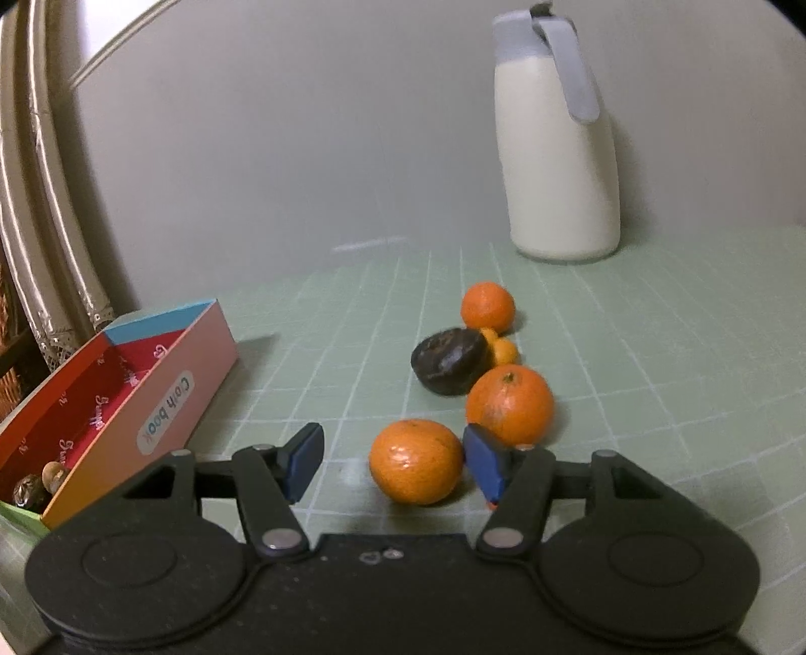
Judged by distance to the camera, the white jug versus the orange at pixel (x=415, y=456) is farther.
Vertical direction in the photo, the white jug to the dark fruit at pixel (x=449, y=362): down.
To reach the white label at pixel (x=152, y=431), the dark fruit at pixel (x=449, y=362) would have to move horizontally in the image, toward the left.
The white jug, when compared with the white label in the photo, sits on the right.
